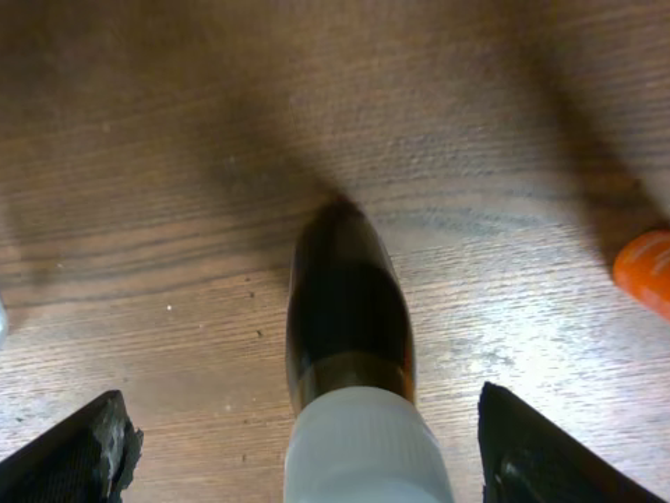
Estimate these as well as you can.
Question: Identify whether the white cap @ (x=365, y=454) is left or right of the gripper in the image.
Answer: right

